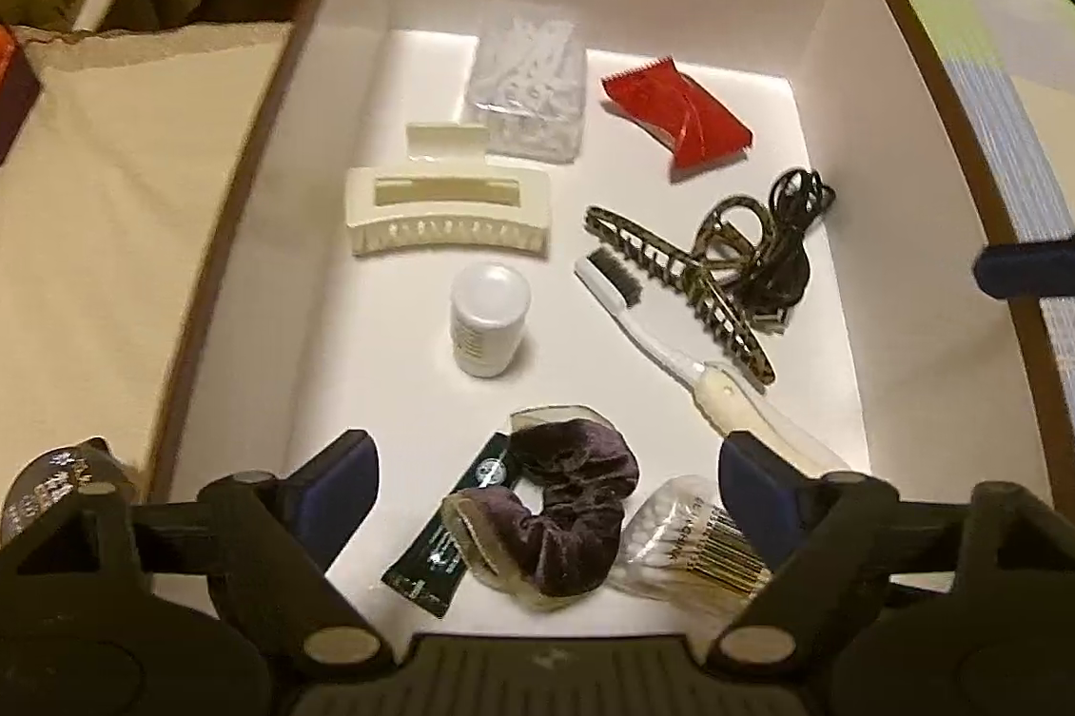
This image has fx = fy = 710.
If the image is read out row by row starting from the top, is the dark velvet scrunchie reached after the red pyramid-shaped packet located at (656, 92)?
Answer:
yes
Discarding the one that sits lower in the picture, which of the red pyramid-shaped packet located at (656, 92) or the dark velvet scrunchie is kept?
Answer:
the red pyramid-shaped packet
